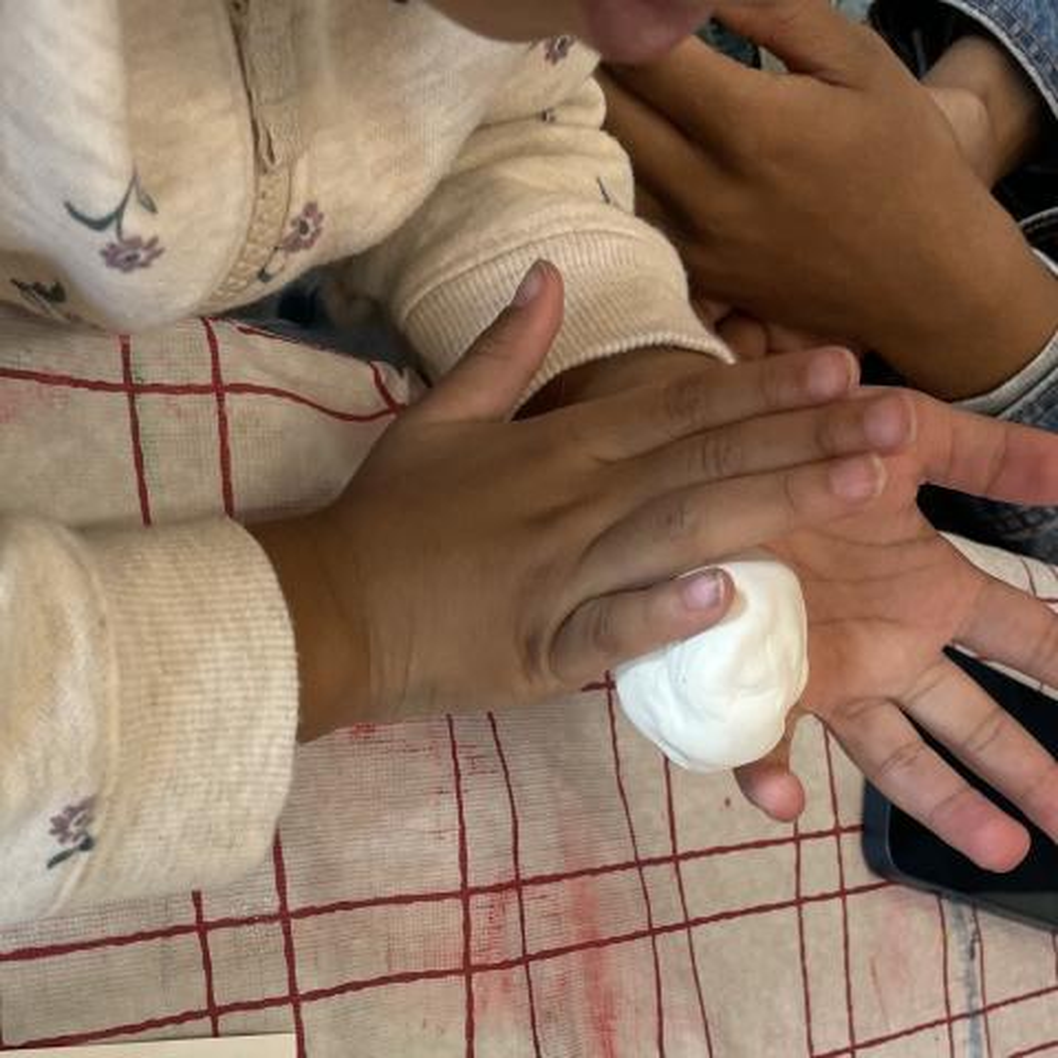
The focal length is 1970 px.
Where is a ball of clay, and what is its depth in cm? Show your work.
Location: (726, 675)
Edges: (664, 752), (799, 583)
Size in the image = √((799 - 664)² + (752 - 583)²) = 216 px
Real size ≈ 4.8 cm
Depth = focal length · real size / size in the image = 1970 · 4.8 / 216 = 43.8 cm
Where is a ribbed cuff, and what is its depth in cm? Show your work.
Location: (192, 710)
Edges: (179, 887), (201, 525)
Size in the image = √((201 - 179)² + (887 - 525)²) = 363 px
Real size ≈ 7.2 cm
Depth = focal length · real size / size in the image = 1970 · 7.2 / 363 = 39.1 cm
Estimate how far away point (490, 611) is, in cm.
44.0
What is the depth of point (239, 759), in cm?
39.6
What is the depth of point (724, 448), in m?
0.436
